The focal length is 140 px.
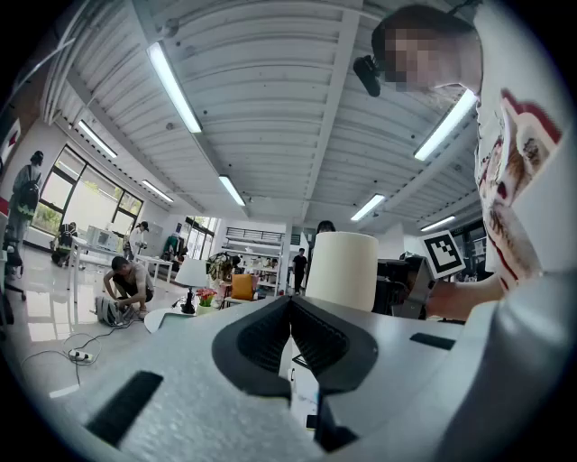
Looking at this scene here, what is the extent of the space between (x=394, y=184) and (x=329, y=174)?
1.480m

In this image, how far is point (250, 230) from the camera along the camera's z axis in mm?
5472

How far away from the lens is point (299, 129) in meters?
1.697

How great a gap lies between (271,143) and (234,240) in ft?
10.904

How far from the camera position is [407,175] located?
2.074 m

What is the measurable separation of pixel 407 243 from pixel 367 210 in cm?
240.0

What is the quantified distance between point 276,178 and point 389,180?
2406mm

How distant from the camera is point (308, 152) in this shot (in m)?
2.081

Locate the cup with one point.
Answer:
(343,268)

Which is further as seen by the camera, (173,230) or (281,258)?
(173,230)

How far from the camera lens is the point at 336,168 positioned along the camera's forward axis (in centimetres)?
232.7

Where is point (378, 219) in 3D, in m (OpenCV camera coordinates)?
(2.965, -0.333, 3.968)

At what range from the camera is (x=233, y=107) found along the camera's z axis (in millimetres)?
1387

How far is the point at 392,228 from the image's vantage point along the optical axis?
4088 millimetres

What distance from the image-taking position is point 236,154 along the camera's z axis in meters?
2.244

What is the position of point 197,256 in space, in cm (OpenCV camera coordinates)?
(-414.3, 124.3, 555.5)

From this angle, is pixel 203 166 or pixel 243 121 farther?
pixel 203 166

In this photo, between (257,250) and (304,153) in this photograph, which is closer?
(304,153)
